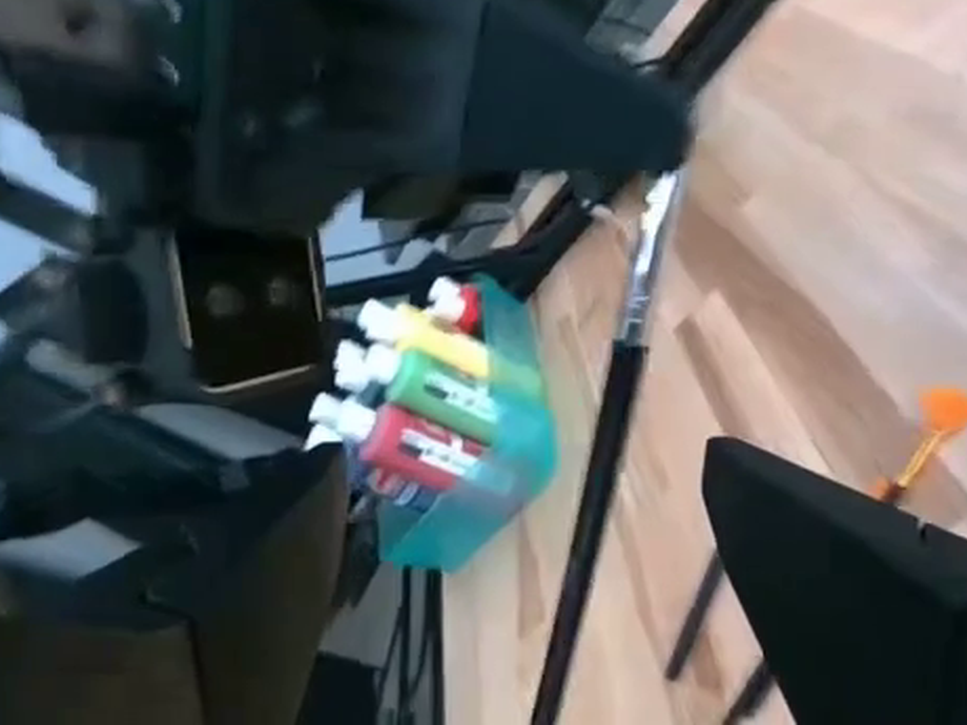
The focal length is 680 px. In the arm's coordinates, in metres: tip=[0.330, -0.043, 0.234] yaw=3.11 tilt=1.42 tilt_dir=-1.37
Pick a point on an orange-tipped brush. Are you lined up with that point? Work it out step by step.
Orange-tipped brush: at (932, 415)
Going straight down, the gripper lands: right of the picture
Error right in the picture: about 0.003 m
Error up in the picture: about 0.154 m
Picture right, in the arm's axes = (cos(yaw), sin(yaw)) = (cos(3.11), sin(3.11)) = (-1.000, 0.032)
Picture up, in the arm's axes = (-sin(yaw), cos(yaw)) = (-0.032, -1.000)
Move = error right * picture right + error up * picture up = 0.003 * (-1.000, 0.032) + 0.154 * (-0.032, -1.000) = (-0.008, -0.154) m
New position = tip + move = (0.330, -0.043) + (-0.008, -0.154) = (0.322, -0.197) m
Length of the move = sqrt((-0.008)^2 + (-0.154)^2) = 0.154 m
Lined up (within 0.02 m)? 0.154 >= 0.02, so no
